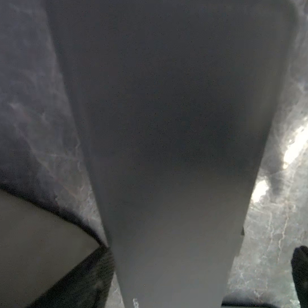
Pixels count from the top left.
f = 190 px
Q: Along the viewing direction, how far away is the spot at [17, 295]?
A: I'd estimate 10.3cm.
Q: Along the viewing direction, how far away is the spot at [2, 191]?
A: I'd estimate 14.5cm.
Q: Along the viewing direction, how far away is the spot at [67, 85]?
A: I'd estimate 9.8cm.
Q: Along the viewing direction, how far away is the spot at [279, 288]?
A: I'd estimate 13.4cm.
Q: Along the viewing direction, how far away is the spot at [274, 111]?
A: I'd estimate 7.3cm.
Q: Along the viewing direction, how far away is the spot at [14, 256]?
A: I'd estimate 11.5cm.
